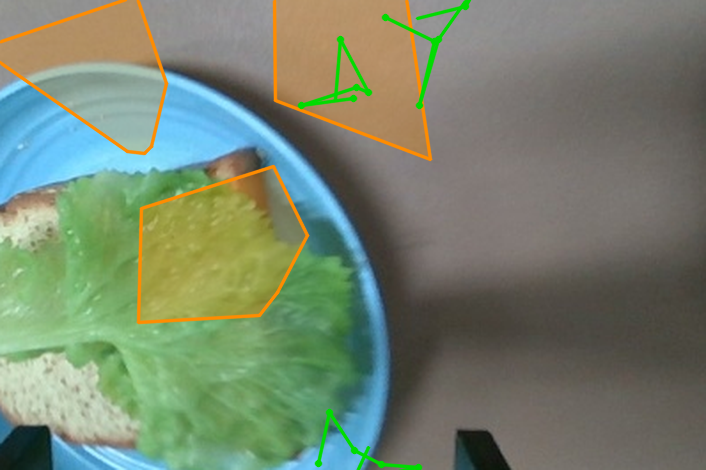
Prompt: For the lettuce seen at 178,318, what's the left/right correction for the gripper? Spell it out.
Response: Left by three centimetres

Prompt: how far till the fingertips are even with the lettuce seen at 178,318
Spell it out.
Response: Five centimetres

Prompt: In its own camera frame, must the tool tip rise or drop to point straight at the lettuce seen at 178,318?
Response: Up

